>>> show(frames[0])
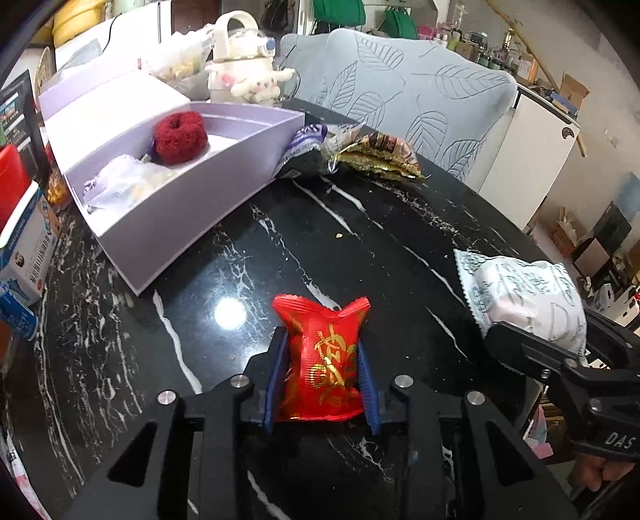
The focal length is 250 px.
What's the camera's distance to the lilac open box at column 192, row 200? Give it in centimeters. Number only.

15.5

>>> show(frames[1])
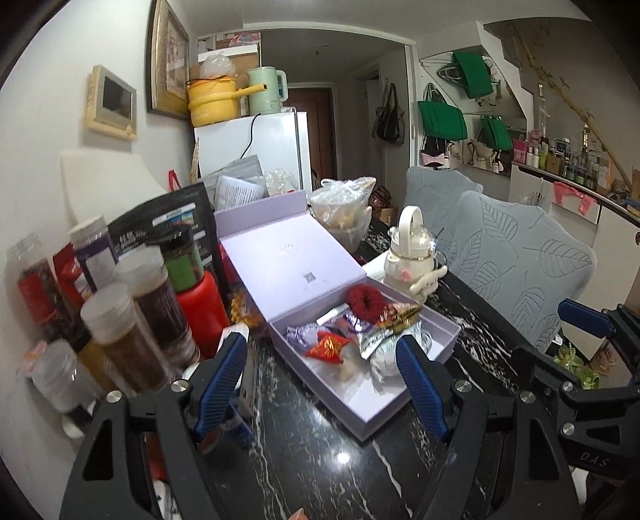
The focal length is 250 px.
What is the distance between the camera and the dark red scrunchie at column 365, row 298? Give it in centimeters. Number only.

44.2

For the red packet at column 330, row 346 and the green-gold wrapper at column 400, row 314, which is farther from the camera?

green-gold wrapper

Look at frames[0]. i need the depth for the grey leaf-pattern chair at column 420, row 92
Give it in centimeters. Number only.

34.7

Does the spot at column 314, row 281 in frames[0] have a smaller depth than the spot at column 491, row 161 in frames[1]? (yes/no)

Yes.

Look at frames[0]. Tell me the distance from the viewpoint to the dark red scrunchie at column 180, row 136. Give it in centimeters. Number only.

21.8

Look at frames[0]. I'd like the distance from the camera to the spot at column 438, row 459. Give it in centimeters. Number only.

4.2

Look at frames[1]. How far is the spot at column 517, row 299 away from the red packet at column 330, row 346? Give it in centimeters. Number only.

47.3

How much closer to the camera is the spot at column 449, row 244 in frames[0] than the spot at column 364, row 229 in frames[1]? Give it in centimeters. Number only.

46.2

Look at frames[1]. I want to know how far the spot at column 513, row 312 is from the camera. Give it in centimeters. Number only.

44.6

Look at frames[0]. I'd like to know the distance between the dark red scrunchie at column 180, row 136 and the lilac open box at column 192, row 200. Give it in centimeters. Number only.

13.9

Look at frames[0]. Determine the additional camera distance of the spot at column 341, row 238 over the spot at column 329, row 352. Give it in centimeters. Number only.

9.2

